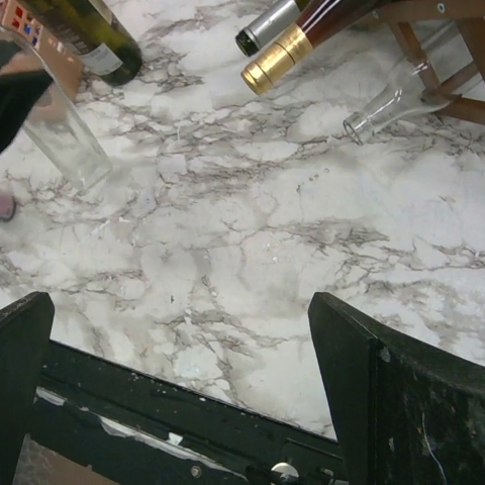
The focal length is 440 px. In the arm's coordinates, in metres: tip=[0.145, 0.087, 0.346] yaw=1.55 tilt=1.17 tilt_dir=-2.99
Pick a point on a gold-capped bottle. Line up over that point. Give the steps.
Gold-capped bottle: pixel (279, 61)
Spot straight below the gripper: (321, 340)
Gap right in the image ≈ 0.002 m
Gap up in the image ≈ 0.232 m
Image right, in the arm's axes = (cos(yaw), sin(yaw)) = (cos(1.55), sin(1.55)) = (0.021, 1.000)
Image up, in the arm's axes = (-sin(yaw), cos(yaw)) = (-1.000, 0.021)
Move = gap right × image right + gap up × image up = 0.002 × (0.021, 1.000) + 0.232 × (-1.000, 0.021) = (-0.232, 0.007) m
Target = tip + move = (0.145, 0.087) + (-0.232, 0.007) = (-0.087, 0.094) m
Length of the move = √((-0.232)² + 0.007²) = 0.232 m
Lined up already (within 0.02 m)? 0.232 ≥ 0.02, so no
